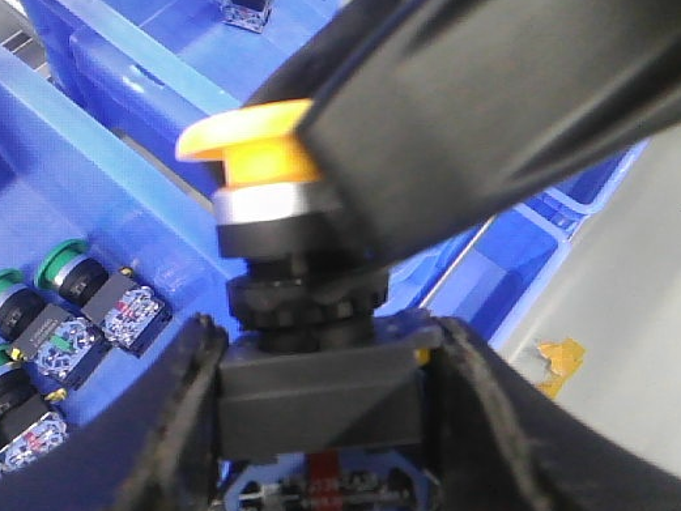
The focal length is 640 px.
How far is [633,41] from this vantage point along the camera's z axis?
3.22 inches

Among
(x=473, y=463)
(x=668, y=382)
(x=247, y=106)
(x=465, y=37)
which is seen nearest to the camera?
(x=465, y=37)

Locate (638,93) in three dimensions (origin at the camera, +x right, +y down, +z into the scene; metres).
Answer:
(0.037, -0.020, 0.081)

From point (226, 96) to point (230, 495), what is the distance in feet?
0.71

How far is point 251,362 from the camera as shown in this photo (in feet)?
0.34

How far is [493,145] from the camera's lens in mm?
77

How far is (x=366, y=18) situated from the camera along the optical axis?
142 millimetres

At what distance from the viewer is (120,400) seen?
0.09 meters

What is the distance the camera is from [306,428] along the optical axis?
105 mm

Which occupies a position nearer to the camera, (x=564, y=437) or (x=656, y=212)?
(x=564, y=437)

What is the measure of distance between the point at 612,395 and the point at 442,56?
46.25 inches

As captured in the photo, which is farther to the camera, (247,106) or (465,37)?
(247,106)

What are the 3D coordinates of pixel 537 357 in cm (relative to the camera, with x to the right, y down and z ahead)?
(34.8, 17.9, 116.2)

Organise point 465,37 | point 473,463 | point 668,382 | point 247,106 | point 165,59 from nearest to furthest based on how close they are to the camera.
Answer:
point 465,37 → point 473,463 → point 247,106 → point 165,59 → point 668,382

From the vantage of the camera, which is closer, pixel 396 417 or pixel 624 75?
pixel 624 75

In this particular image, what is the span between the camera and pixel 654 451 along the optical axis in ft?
3.56

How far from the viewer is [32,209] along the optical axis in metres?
0.43

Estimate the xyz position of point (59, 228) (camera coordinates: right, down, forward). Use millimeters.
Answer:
(-188, -18, 427)

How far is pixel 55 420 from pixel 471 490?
31.5 centimetres

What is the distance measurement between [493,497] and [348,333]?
0.03 meters

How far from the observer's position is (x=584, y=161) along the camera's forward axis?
80mm

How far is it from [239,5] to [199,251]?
1.027 feet

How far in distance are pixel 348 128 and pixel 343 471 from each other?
2.32 inches
